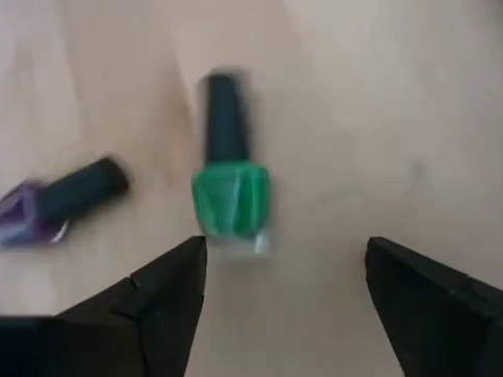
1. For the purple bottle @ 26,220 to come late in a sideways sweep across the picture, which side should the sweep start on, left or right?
right
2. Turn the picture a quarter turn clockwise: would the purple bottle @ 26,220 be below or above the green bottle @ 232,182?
above
